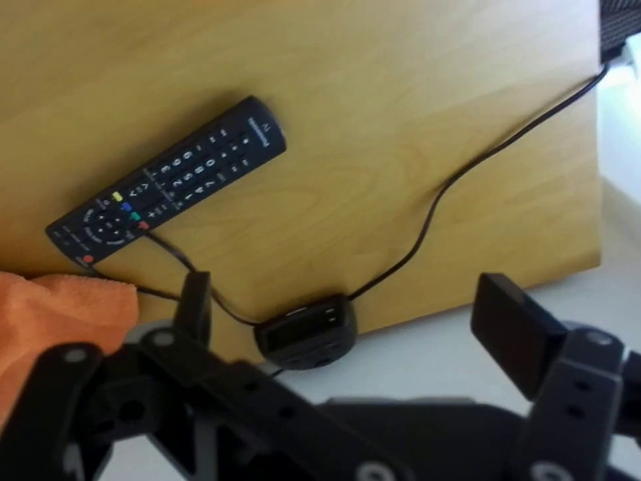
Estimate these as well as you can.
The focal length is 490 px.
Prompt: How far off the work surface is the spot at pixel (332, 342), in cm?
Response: It's 4.5 cm up.

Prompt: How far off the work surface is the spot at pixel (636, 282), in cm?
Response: It's 1.6 cm up.

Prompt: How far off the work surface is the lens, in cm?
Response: The camera is at 36.5 cm.

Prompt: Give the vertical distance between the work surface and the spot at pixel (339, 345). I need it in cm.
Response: Its height is 4.4 cm.

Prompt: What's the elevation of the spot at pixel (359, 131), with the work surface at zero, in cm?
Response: Its height is 0.0 cm.

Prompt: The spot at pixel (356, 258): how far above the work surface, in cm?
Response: It's 0.0 cm up.

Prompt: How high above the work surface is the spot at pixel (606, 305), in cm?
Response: Its height is 3.0 cm.

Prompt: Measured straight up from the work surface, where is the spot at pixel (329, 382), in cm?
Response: It's 4.0 cm up.

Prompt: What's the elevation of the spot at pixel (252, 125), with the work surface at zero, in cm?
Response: It's 2.6 cm up.

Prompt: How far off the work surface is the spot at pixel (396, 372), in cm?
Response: Its height is 4.5 cm.

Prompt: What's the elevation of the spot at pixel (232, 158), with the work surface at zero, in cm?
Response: It's 2.7 cm up.

